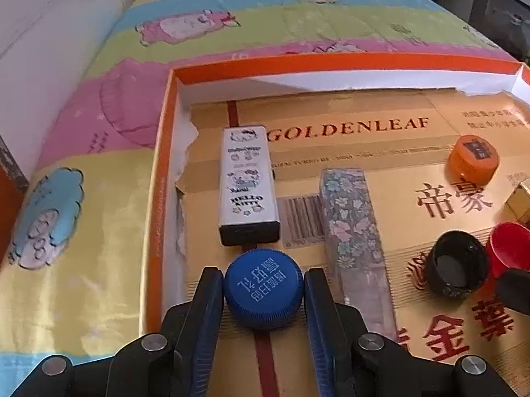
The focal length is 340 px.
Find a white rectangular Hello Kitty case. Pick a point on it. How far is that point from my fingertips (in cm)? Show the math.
Where the fingertips would meet: pixel (265, 278), depth ≈ 13.1 cm
White rectangular Hello Kitty case: pixel (248, 184), depth ≈ 15.4 cm
Ahead = object depth - fingertip depth = 15.4 - 13.1 = 2.3 cm
Right of the fingertips ≈ -0.8 cm
Down from the fingertips ≈ -3.7 cm
Straight-line distance = √(ahead² + right² + down²) = √(2.3² + (-0.8)² + (-3.7)²) = 4.4 cm
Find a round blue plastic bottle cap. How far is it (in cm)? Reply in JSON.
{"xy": [263, 290], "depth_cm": 11.9}
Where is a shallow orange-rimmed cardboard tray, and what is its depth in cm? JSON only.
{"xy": [161, 165], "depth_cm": 15.4}
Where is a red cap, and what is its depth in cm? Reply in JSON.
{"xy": [515, 249], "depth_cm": 13.0}
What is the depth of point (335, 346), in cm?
7.9
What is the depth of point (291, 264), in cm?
12.4
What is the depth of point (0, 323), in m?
0.124
